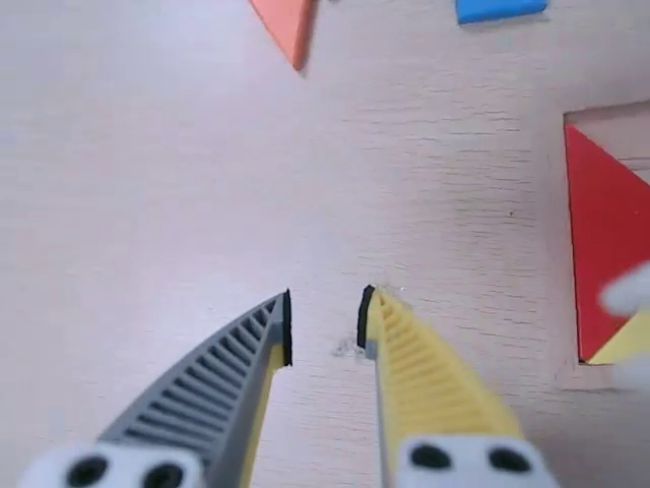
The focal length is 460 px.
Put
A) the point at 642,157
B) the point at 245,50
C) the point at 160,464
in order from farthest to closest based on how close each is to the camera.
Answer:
the point at 245,50 > the point at 642,157 > the point at 160,464

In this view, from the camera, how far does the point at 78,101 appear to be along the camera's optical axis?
0.234 meters

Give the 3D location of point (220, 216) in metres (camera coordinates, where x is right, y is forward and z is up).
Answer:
(-0.044, 0.218, 0.010)

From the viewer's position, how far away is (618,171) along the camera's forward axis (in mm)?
187

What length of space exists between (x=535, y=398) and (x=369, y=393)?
0.238ft

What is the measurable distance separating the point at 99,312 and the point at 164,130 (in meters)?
0.098

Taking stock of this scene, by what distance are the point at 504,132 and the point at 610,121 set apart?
0.041 m

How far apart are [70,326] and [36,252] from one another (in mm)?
42

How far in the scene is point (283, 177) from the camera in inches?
8.31

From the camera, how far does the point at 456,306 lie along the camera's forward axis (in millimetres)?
201

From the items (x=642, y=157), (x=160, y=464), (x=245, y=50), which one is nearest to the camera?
(x=160, y=464)

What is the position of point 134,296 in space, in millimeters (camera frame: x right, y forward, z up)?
(-89, 231, -29)

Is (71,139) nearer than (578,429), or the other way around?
(578,429)

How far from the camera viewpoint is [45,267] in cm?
24.0

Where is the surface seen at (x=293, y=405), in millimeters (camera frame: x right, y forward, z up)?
(-10, 220, -79)

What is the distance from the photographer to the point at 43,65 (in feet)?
0.774

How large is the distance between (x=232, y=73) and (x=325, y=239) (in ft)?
0.294

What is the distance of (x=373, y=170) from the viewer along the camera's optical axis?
0.208m

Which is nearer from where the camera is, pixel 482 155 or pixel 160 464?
pixel 160 464

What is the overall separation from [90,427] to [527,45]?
278 mm

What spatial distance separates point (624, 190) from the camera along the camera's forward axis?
187mm

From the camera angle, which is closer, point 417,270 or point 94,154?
point 417,270

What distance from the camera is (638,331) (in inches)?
7.55
